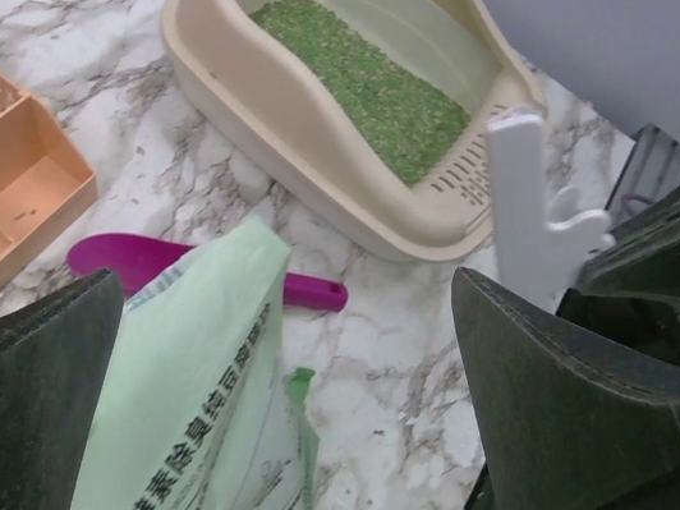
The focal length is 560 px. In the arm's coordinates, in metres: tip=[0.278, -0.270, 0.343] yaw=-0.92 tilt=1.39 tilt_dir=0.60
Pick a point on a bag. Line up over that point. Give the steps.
Bag: at (203, 442)
Spot straight below the gripper: (221, 380)
Error right in the picture: about -0.005 m
Error up in the picture: about -0.026 m
Picture right, in the arm's axes = (cos(yaw), sin(yaw)) = (cos(-0.92), sin(-0.92)) = (0.606, -0.796)
Picture up, in the arm's axes = (-sin(yaw), cos(yaw)) = (0.796, 0.606)
Move = error right * picture right + error up * picture up = -0.005 * (0.606, -0.796) + (-0.026) * (0.796, 0.606) = (-0.024, -0.012) m
New position = tip + move = (0.278, -0.270) + (-0.024, -0.012) = (0.254, -0.282) m
Distance to move = sqrt((-0.024)^2 + (-0.012)^2) = 0.027 m
Lined up to begin with (within 0.02 m)? 0.027 >= 0.02, so no
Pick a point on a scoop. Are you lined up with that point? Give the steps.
Scoop: at (136, 255)
Spot straight below the gripper: (221, 380)
Error right in the picture: about -0.056 m
Error up in the picture: about 0.128 m
Picture right, in the arm's axes = (cos(yaw), sin(yaw)) = (cos(-0.92), sin(-0.92)) = (0.606, -0.796)
Picture up, in the arm's axes = (-sin(yaw), cos(yaw)) = (0.796, 0.606)
Move = error right * picture right + error up * picture up = -0.056 * (0.606, -0.796) + 0.128 * (0.796, 0.606) = (0.068, 0.122) m
New position = tip + move = (0.278, -0.270) + (0.068, 0.122) = (0.346, -0.148) m
Distance to move = sqrt(0.068^2 + 0.122^2) = 0.140 m
Lined up (within 0.02 m)? 0.140 >= 0.02, so no
